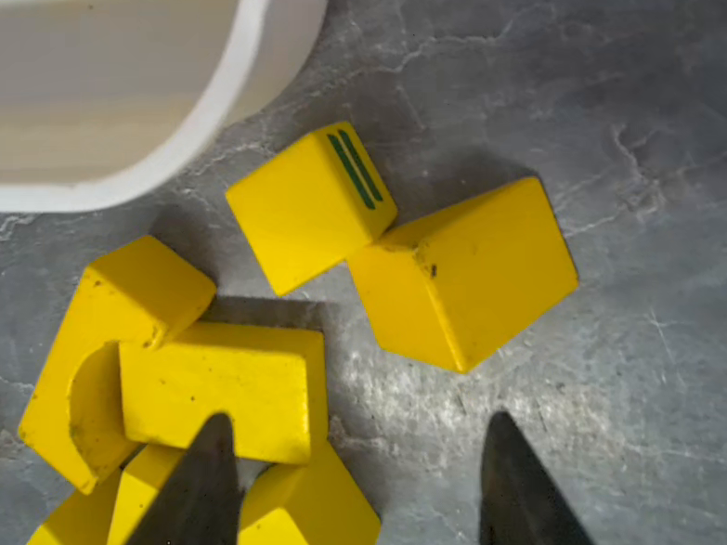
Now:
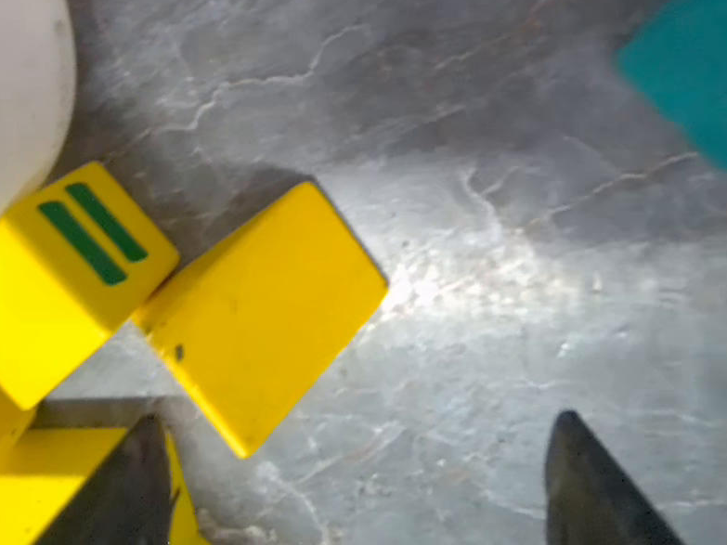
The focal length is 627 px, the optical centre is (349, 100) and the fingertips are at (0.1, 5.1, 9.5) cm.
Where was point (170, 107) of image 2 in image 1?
[383, 52]
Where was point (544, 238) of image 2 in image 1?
[676, 190]
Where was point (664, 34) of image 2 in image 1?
out of view
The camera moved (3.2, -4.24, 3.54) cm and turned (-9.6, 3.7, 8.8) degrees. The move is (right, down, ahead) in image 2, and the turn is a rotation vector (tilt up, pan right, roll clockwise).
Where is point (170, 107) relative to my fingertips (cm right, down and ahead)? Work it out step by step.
Same point in image 1: (383, 52)
Lens distortion: small
Without the rotation = (383, 52) rotated by (9.6, -3.7, -8.8) degrees = (327, -57)
Shift in y = -57 − 107 = -164 px
Pixels from centre = -57 − 100 = -157 px
Depth = (focal length × move down − pixels from centre × move ahead) / shift = (627 × (-4.24) − (-157) × 3.54) / (-164) = (-2658.48 − (-555.78)) / (-164) = -2102.7 / (-164) = 12.8 cm
Right of the camera = (x − centre x) × depth / focal length = (170 − 349) × 12.8 / 627 = -3.7 cm
Down from the camera = (y − centre y) × depth / focal length = (107 − 100) × 12.8 / 627 = 0.1 cm
Offset = (right, down, depth) − fingertips = (-3.7, 0.1, 12.8) − (0.1, 5.1, 9.5) = (-3.8, -5.0, 3.3) cm
Would the fingertips close on that exact spot? no
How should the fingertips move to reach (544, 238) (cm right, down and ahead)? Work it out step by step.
Same point in image 1: (676, 190)
Lens distortion: small
Without the rotation = (676, 190) rotated by (9.6, -3.7, -8.8) degrees = (627, 37)
Shift in y = 37 − 238 = -201 px
Pixels from centre = 37 − 100 = -63 px
Depth = (focal length × move down − pixels from centre × move ahead) / shift = (627 × (-4.24) − (-63) × 3.54) / (-201) = (-2658.48 − (-223.02)) / (-201) = -2435.46 / (-201) = 12.1 cm
Right of the camera ≈ 3.8 cm
Down from the camera ≈ 2.5 cm
Offset = (right, down, depth) − fingertips = (3.8, 2.5, 12.1) − (0.1, 5.1, 9.5) = (3.7, -2.6, 2.6) cm
Would the fingertips close on that exact spot? no
